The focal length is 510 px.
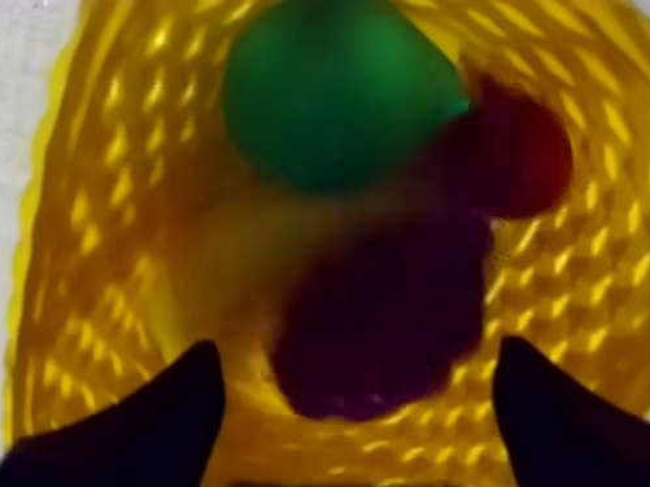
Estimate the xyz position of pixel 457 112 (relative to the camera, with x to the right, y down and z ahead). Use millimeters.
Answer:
(45, -45, 164)

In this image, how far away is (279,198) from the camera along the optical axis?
18.2 cm

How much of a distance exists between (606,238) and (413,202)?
0.073 metres

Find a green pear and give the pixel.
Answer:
(331,91)

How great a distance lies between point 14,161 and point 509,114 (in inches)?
7.81

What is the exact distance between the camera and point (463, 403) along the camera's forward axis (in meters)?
0.211

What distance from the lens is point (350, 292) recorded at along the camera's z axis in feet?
0.601

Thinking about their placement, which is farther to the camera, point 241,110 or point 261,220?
point 261,220

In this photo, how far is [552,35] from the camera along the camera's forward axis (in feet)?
0.395

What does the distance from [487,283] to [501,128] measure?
7.1 centimetres

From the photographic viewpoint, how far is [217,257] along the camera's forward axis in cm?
19.0

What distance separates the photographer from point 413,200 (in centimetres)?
18.1

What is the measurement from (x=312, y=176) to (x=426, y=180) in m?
0.042

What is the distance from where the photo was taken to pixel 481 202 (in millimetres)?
175

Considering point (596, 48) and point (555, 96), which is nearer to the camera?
point (596, 48)

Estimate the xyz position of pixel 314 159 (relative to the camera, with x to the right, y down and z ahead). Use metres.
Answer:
(-0.004, -0.028, 0.165)

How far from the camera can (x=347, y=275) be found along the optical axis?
184mm

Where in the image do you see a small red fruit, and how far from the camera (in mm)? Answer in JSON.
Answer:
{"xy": [519, 149], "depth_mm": 160}

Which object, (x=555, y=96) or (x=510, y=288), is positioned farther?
(x=510, y=288)
